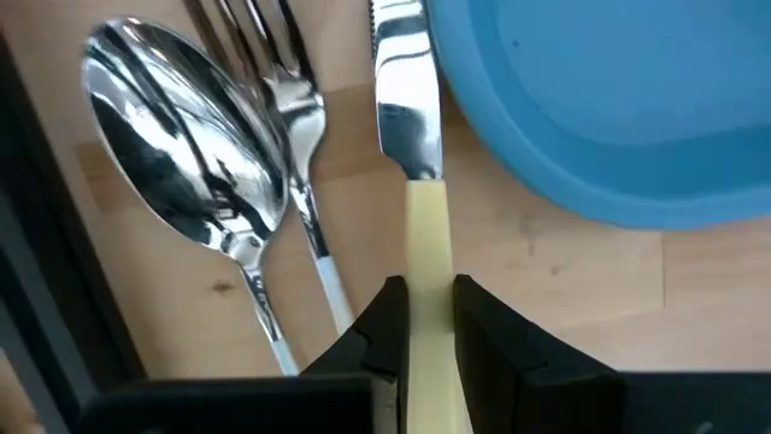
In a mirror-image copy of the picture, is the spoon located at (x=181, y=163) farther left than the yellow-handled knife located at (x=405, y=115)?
No.
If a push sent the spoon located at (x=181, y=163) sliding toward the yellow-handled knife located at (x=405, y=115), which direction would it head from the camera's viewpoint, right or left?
Right.
